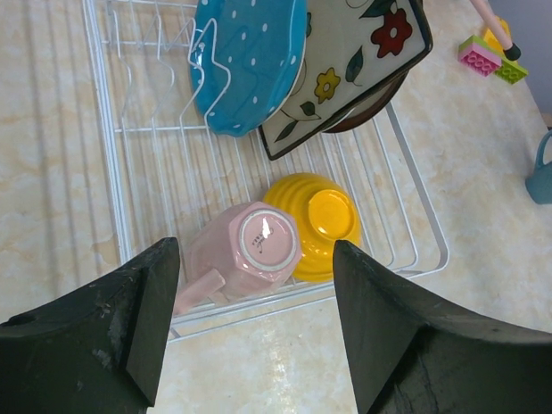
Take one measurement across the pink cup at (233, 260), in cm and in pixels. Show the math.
Real span ≈ 6.8 cm
Opposite edges: (222, 212), (241, 296)
Span in the image = sqrt((241 - 222)^2 + (296 - 212)^2) = 86 px
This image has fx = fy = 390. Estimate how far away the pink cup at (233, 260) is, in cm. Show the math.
Depth = focal length * real span / span in the image = 390 * 6.8 / 86 = 30.8 cm
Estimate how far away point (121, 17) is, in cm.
47.1
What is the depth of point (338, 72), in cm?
37.0
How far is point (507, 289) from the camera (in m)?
0.548
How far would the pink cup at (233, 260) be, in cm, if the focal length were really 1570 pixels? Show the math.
Depth = focal length * real span / span in the image = 1570 * 6.8 / 86 = 124.1 cm
